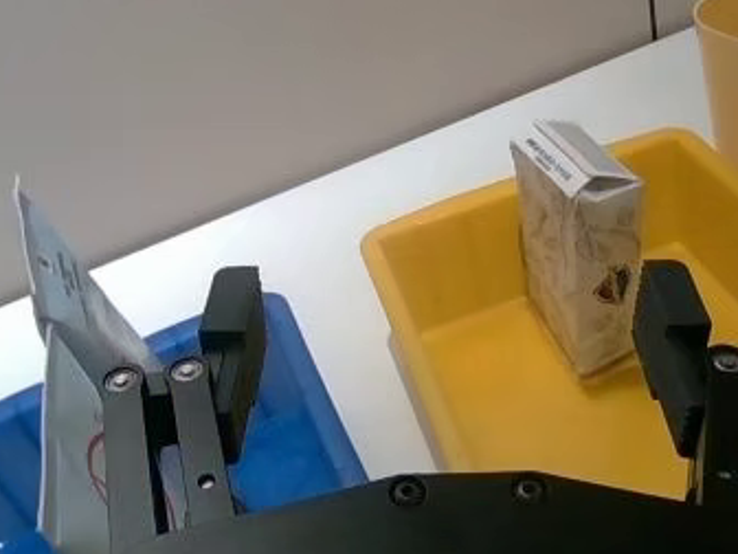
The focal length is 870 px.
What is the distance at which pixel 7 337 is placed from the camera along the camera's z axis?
54.2 cm

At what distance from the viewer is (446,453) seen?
326mm

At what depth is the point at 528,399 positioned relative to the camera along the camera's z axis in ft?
1.343

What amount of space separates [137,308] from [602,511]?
0.450 m

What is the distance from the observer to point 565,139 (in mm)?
345

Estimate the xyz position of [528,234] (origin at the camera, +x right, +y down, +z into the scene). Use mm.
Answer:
(75, -20, 405)

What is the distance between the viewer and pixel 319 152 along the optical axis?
614 mm

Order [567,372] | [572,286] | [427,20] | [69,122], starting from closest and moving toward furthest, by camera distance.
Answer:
1. [572,286]
2. [567,372]
3. [69,122]
4. [427,20]

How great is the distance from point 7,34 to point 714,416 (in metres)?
0.461

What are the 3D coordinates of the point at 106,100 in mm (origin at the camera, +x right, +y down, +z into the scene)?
(-161, -109, 532)

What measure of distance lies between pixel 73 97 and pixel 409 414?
0.918 feet

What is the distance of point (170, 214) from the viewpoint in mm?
592

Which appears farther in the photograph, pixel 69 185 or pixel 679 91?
pixel 679 91

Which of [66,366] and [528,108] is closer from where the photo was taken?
[66,366]

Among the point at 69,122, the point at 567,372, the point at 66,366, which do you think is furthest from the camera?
the point at 69,122

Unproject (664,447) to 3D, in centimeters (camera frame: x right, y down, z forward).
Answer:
(12.9, 7.4, 37.9)

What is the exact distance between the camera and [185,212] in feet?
1.962

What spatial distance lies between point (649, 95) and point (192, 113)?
328 mm

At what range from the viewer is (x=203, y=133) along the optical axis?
1.871 feet

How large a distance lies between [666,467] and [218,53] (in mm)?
359

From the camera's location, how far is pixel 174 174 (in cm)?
57.9

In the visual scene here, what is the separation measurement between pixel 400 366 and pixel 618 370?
4.42 inches

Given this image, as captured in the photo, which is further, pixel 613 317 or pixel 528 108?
pixel 528 108
